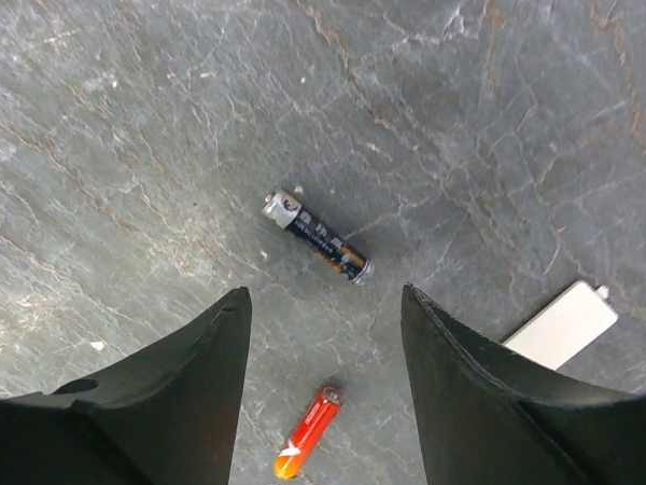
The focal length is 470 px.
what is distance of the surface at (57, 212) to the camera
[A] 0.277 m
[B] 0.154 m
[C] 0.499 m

B

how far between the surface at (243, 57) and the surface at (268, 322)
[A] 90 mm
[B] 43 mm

A

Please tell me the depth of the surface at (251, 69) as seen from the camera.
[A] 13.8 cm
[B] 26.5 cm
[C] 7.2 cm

A

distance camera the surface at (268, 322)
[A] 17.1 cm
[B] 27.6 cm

A

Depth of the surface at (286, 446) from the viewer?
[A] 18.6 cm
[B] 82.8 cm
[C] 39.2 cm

A

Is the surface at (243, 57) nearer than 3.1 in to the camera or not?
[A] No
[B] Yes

A

